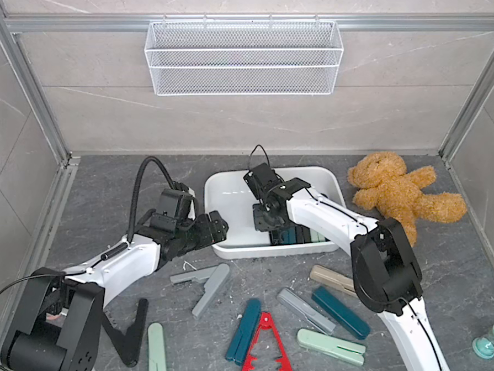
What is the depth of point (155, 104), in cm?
113.5
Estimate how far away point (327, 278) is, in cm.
93.3
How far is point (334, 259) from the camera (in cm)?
100.5
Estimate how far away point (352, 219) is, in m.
0.669
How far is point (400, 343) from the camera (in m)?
0.653
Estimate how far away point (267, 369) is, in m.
0.839
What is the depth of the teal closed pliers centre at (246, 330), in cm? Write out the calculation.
Endpoints: (235, 361), (257, 298)
Actual span ≈ 14.5 cm
Span in pixels = √((257 - 235)² + (361 - 298)²) = 67 px
Focal length ≈ 400 px
Distance from the camera = focal length · actual span / span in pixels = 400 · 14.5 / 67 = 86.6 cm
